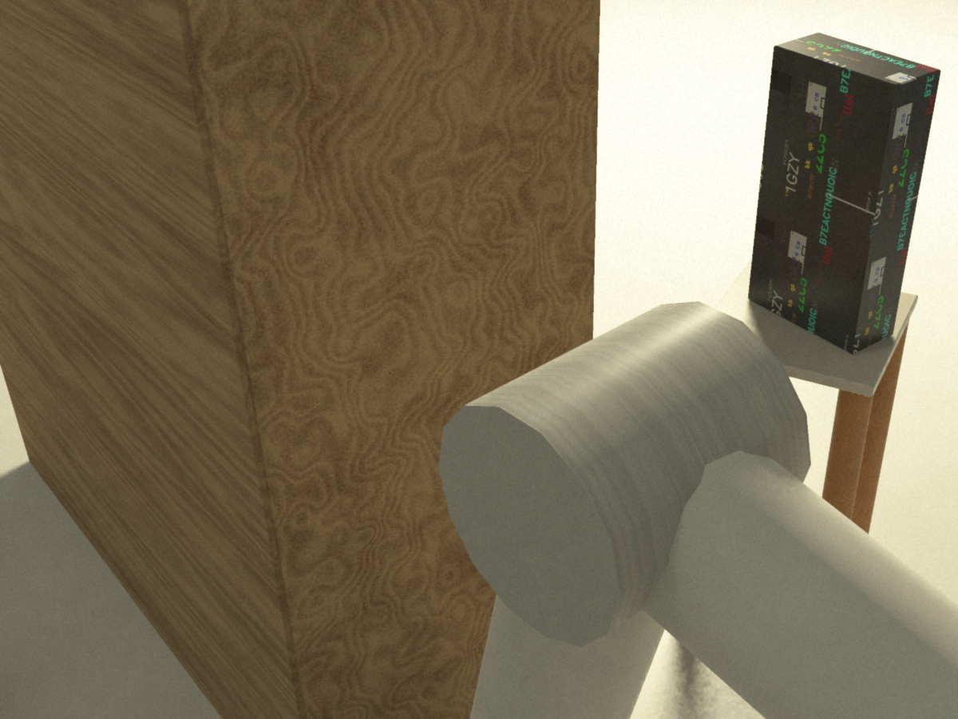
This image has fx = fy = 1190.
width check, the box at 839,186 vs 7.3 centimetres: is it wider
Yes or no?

Yes.

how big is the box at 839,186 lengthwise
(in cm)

18.1 centimetres end to end.

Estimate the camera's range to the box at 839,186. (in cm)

Maybe 70.9 centimetres.

